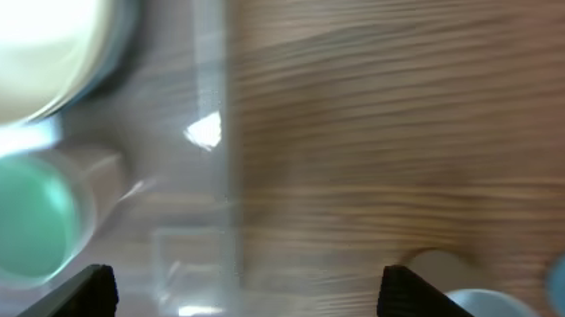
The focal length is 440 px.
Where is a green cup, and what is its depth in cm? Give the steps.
Position in the image: (32, 199)
Opposite edges: (36, 152), (36, 285)
Apparent size = 285 - 152 = 133 px
Physical size ≈ 7.8 cm
Distance = focal length * physical size / apparent size = 440 * 7.8 / 133 = 25.8 cm
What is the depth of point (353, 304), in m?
0.349
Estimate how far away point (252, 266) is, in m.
0.355
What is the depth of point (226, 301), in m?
0.362
